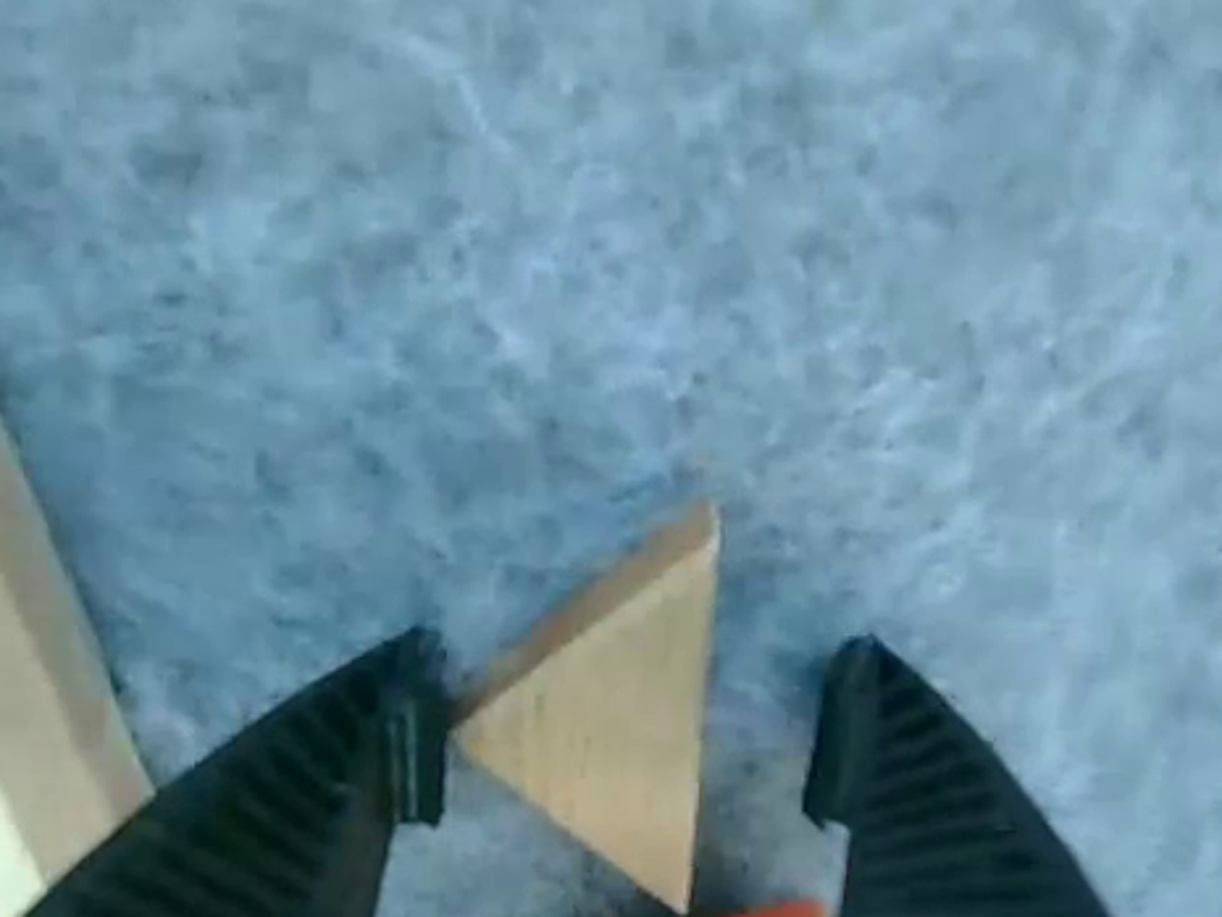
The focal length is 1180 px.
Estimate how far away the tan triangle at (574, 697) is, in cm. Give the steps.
Actual span ≈ 2.0 cm
Endpoints: (477, 690), (702, 708)
Span in the image = sqrt((702 - 477)^2 + (708 - 690)^2) = 226 px
Distance from the camera = focal length * actual span / span in the image = 1180 * 2.0 / 226 = 10.4 cm
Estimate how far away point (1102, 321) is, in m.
0.100
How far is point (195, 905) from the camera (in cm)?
8.6
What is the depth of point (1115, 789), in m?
0.122
